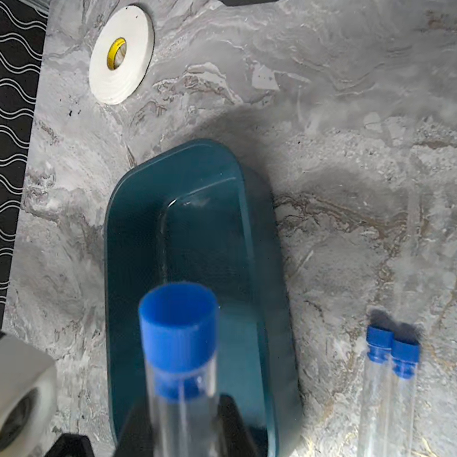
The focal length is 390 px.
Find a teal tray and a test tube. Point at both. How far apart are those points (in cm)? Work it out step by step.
Teal tray: pixel (191, 227), depth ≈ 38.5 cm
Test tube: pixel (171, 352), depth ≈ 7.4 cm
Gap across the image ≈ 0.4 cm
Depth gap = 38.5 - 7.4 = 31.1 cm
Distance = sqrt(gap across the image^2 + depth gap^2) = sqrt(0.4^2 + 31.1^2) = 31.1 cm
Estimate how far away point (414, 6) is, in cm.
27.6
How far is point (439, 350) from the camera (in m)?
0.238
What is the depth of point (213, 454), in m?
0.080
